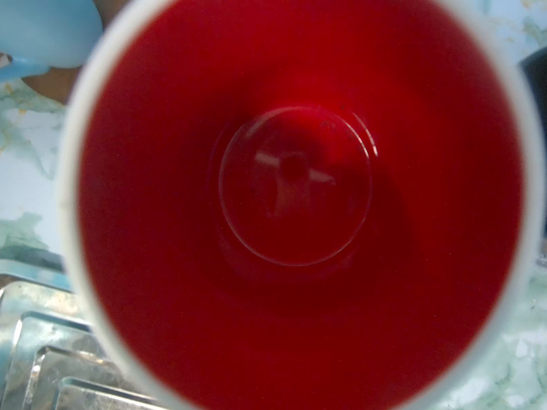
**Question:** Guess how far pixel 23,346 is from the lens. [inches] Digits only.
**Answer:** 8.6

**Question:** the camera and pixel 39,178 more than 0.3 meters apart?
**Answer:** No

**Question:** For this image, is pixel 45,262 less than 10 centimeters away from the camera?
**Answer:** No

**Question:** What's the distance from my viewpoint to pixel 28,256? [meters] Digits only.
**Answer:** 0.218

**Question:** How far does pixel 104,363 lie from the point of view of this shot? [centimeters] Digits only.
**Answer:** 21.5

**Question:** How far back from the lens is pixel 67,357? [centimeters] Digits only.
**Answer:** 21.7

